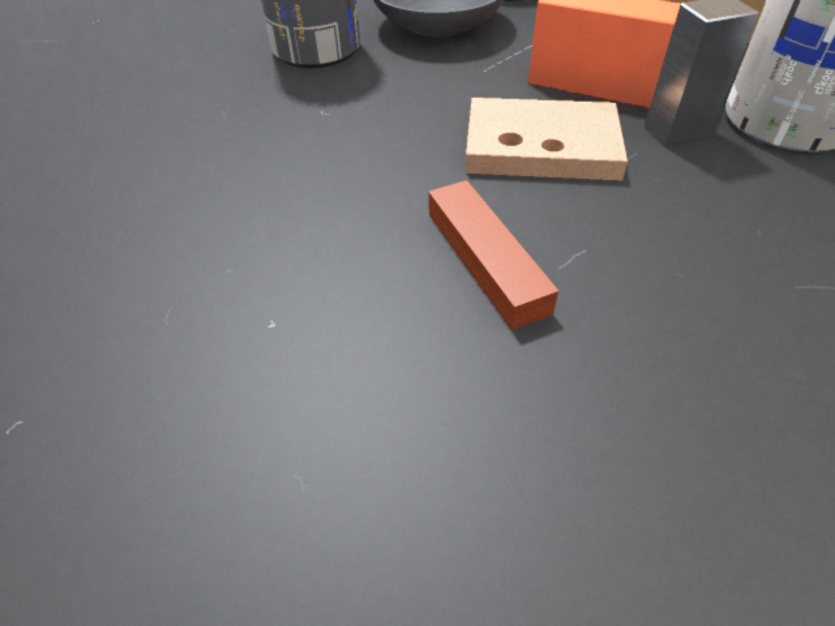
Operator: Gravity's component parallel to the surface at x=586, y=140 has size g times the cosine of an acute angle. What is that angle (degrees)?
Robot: 90
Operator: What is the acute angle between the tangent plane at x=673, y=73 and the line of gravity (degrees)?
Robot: 0
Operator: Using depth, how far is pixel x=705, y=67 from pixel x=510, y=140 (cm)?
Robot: 10.8
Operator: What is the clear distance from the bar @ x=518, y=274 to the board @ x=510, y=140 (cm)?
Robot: 2.8
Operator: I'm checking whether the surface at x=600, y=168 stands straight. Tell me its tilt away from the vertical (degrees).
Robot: 0
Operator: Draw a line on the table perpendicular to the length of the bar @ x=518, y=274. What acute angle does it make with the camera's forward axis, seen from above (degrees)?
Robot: 66
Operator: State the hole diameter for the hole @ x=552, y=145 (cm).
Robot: 1.3
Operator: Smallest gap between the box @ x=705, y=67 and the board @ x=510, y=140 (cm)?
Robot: 1.9
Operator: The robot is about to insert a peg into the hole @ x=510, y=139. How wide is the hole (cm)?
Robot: 1.4
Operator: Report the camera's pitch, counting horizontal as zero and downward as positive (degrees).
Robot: 49
